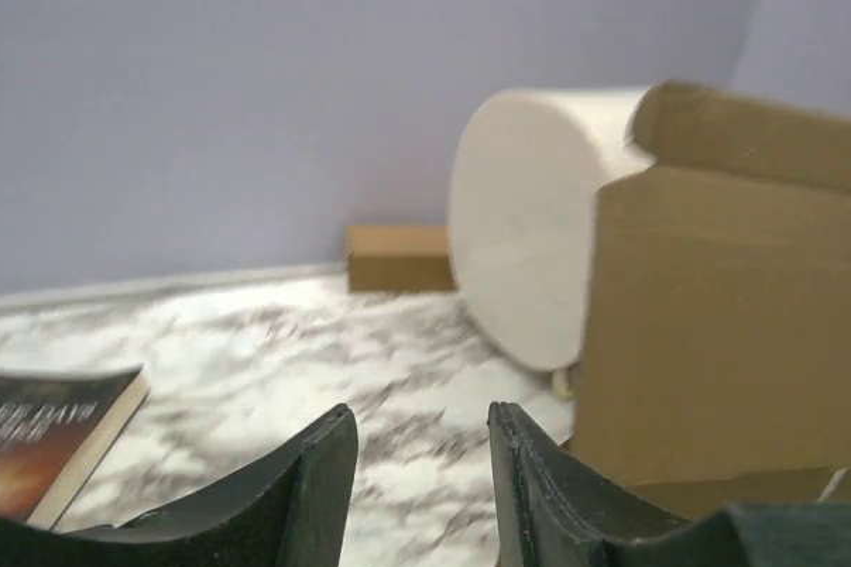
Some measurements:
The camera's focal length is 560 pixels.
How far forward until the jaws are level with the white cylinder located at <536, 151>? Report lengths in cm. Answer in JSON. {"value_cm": 31.7}
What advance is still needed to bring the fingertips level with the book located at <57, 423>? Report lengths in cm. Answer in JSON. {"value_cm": 13.7}
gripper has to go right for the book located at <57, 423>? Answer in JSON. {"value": false}
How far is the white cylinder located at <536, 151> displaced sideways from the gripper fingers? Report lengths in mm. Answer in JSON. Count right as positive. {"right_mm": 79}
